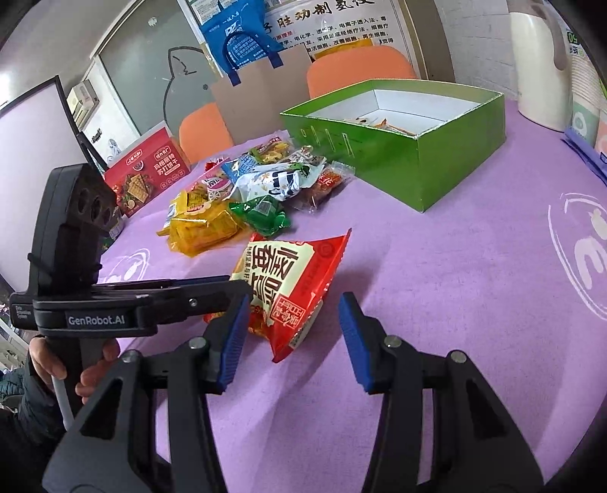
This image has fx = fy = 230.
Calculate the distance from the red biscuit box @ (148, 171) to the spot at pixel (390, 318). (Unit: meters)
About 0.623 meters, straight-line.

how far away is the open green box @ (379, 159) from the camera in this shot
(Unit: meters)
It's roughly 0.189 meters from the lens.

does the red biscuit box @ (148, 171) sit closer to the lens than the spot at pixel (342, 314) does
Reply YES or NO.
NO

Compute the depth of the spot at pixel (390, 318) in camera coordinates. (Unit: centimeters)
12.8 centimeters from the camera.

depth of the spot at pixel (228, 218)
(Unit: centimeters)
23.7 centimeters.

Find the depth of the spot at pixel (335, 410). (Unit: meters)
Its depth is about 0.100 meters.

